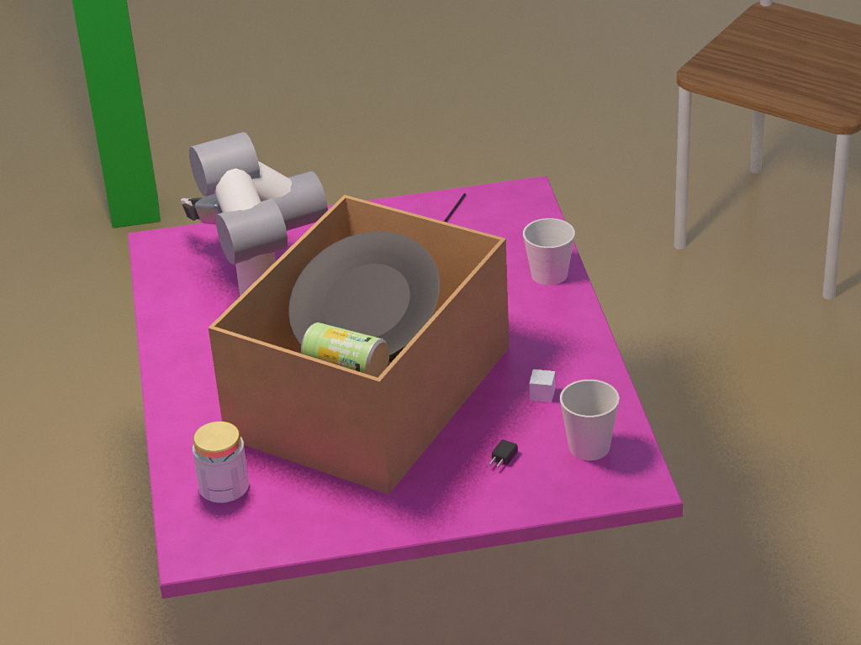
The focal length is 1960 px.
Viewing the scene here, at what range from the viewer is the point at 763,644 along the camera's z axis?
356.3 centimetres

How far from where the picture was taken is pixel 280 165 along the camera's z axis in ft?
16.218

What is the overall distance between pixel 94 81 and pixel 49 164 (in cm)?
55.6

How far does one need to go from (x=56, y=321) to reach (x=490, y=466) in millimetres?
1758

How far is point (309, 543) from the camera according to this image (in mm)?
2885

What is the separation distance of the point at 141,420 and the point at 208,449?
4.234ft

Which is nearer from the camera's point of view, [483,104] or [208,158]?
[208,158]

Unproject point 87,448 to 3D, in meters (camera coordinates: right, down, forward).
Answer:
(-0.717, 0.265, 4.095)

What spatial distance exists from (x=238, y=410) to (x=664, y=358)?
1.459m

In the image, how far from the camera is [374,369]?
2930 mm

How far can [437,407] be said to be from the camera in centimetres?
304.0

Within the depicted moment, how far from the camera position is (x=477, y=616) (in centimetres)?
365.4

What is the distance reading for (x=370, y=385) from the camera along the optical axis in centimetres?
284.4

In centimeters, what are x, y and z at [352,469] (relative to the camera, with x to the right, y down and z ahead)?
(-11.8, 22.4, 297.3)

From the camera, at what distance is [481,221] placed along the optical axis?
11.601 ft

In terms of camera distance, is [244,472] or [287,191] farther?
[287,191]

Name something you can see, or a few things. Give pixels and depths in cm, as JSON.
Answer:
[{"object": "plate", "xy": [367, 288], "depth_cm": 307.9}, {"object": "jar", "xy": [220, 462], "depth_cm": 291.0}]

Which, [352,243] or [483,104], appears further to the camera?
[483,104]
